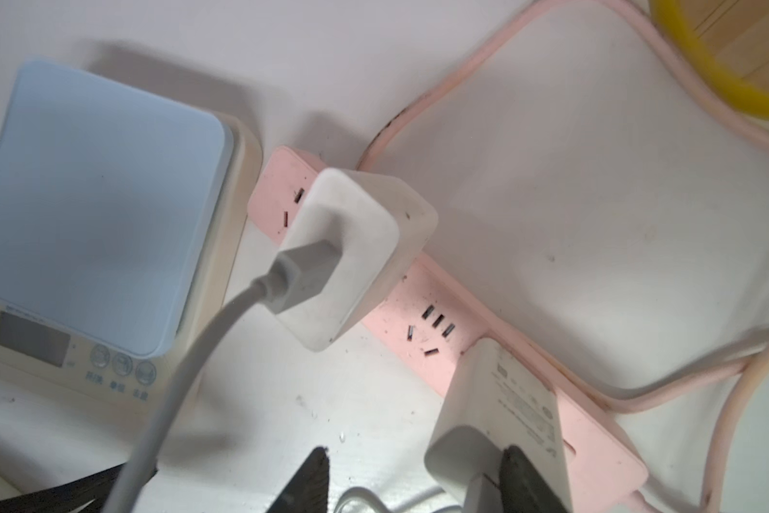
With the white adapter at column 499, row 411 and the white charger block at column 364, row 212 compared, the object at the smaller distance from the fingertips is the white adapter.
the white adapter is the destination; in depth from the camera, the scale at column 84, row 331 goes closer
As seen in the photo, from the scale at column 84, row 331 the gripper is off to the right.
The power strip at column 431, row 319 sits, compared with the scale at column 84, row 331, to the right in the photo.
Vertical direction in the photo, the white adapter to the power strip: up.
